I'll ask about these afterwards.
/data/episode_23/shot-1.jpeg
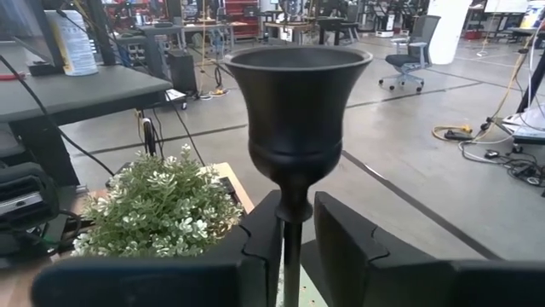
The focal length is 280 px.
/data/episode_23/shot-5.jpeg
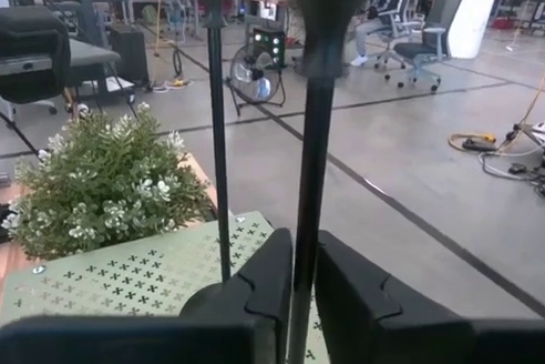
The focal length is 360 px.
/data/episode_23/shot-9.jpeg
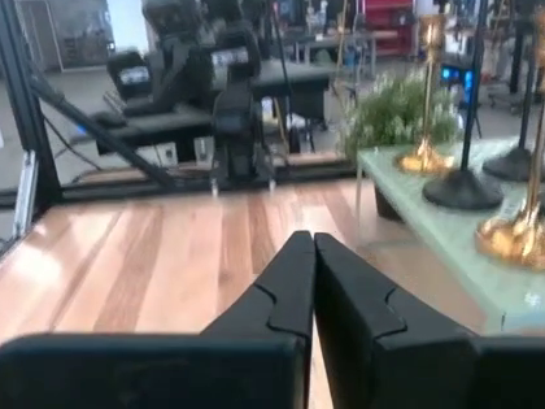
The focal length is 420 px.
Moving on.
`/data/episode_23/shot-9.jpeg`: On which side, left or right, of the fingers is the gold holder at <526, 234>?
Right.
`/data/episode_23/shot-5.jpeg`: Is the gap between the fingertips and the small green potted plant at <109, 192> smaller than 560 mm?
Yep.
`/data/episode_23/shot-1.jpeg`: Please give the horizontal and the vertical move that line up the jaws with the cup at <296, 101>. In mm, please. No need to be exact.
Left 4 mm / up 43 mm.
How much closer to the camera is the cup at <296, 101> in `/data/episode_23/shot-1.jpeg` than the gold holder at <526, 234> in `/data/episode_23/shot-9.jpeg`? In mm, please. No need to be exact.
216 mm.
